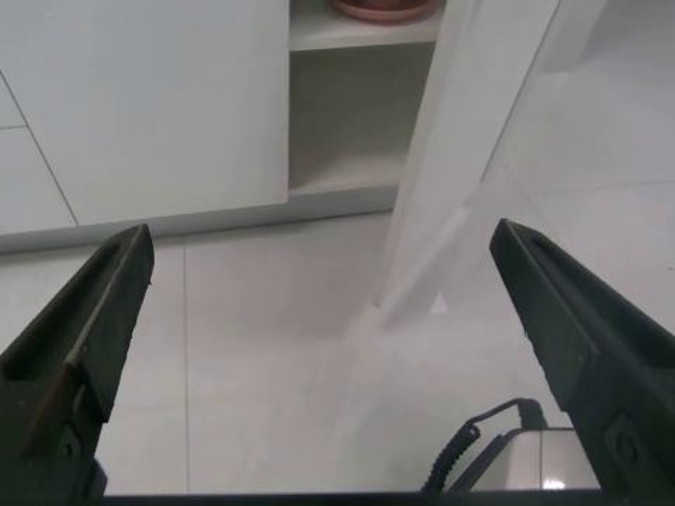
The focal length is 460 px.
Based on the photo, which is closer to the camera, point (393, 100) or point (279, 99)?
point (279, 99)

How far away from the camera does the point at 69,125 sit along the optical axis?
2.181 ft

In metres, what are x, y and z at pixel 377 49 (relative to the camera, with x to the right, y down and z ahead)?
(0.104, -0.544, 1.271)

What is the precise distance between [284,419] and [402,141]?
24.51 inches

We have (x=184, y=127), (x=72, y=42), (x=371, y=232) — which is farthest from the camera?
(x=371, y=232)

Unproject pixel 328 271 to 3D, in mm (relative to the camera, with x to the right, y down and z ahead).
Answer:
(-21, 39, 942)

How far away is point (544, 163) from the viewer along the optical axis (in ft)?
4.073

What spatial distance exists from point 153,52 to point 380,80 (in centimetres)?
67.6

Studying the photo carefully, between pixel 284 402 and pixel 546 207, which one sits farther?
pixel 546 207

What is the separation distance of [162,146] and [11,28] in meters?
0.252

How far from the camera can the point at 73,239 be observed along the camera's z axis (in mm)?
898

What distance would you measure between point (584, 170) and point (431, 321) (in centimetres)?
65.0

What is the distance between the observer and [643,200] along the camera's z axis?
46.80 inches

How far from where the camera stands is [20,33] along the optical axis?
555 millimetres

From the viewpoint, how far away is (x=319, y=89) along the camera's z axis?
112.4 cm

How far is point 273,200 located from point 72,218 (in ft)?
1.207

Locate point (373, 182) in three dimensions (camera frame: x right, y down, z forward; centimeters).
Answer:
(6.8, -14.0, 94.1)

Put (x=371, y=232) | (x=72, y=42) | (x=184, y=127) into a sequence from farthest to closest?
1. (x=371, y=232)
2. (x=184, y=127)
3. (x=72, y=42)

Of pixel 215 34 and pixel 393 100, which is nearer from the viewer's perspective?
pixel 215 34

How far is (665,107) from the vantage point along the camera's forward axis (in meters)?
1.470

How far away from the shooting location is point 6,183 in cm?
70.9

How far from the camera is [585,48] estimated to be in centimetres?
166.0

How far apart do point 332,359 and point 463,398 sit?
8.97 inches
